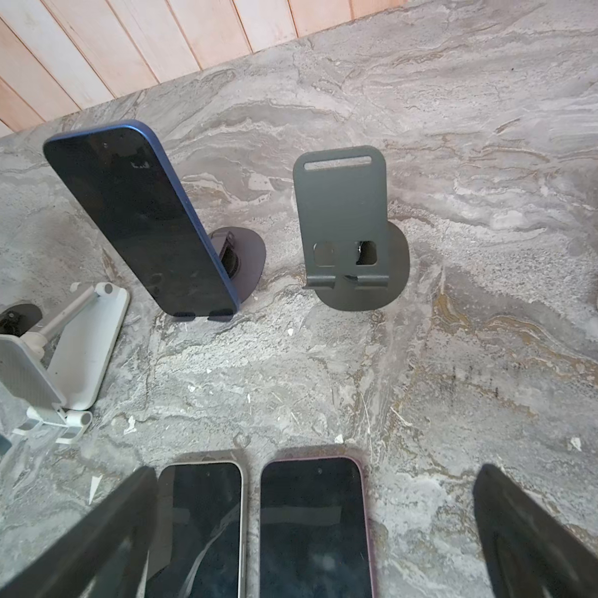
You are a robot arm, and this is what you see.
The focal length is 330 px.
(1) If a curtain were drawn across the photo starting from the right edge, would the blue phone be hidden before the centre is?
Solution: no
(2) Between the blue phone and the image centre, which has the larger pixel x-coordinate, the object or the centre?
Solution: the centre
